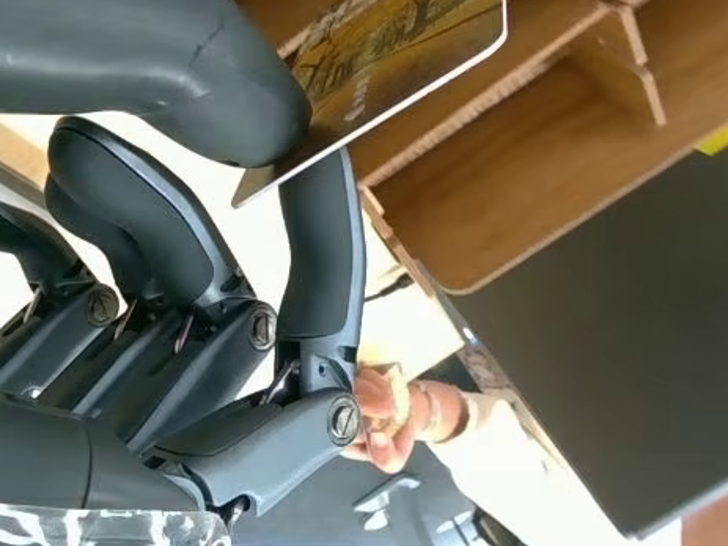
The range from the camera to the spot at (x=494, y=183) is 27.0 centimeters.
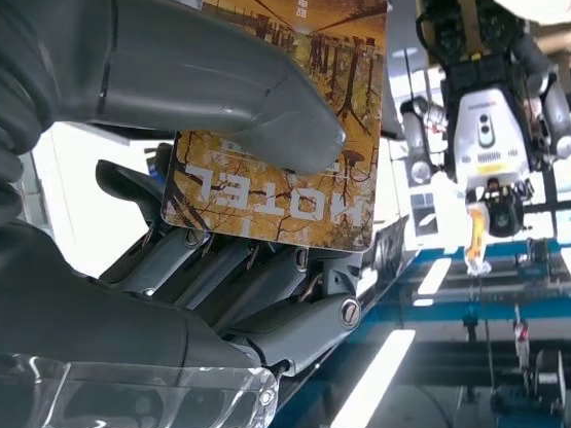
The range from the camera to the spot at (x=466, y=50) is 181.0 centimeters.
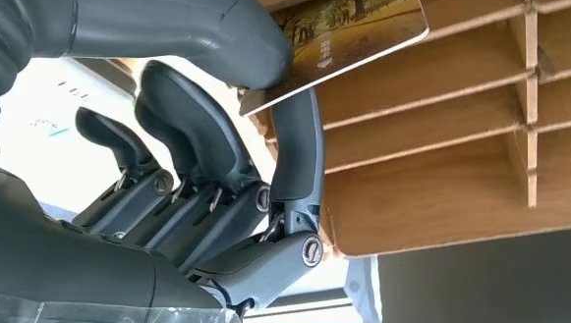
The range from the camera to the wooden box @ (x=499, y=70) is 15.8 centimeters.
